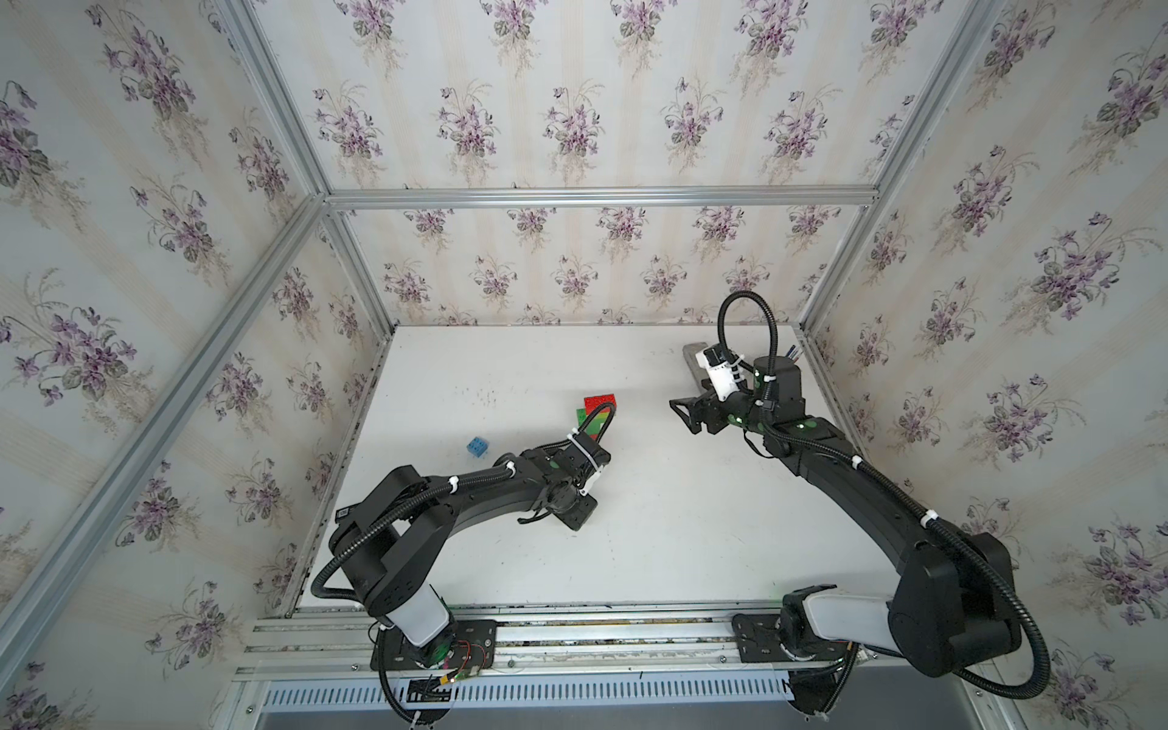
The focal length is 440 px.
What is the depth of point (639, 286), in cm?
117.4
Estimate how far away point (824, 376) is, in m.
1.176
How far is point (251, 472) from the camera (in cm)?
76.9
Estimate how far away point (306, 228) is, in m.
0.851
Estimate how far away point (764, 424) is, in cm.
63.2
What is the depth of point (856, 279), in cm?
108.2
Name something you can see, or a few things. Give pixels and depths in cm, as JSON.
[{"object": "small blue lego brick", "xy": [477, 445], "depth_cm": 97.0}]
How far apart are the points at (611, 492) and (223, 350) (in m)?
0.707
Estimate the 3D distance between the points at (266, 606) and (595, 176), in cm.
103.8
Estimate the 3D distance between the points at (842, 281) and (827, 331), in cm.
14.3
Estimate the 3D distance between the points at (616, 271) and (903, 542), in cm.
84.0
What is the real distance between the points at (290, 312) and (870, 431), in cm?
127.7
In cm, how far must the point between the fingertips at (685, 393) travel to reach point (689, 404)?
10.3
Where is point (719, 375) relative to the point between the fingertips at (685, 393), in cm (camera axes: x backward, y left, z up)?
10.1, -3.5, 3.6
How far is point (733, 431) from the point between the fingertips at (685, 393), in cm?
12.3
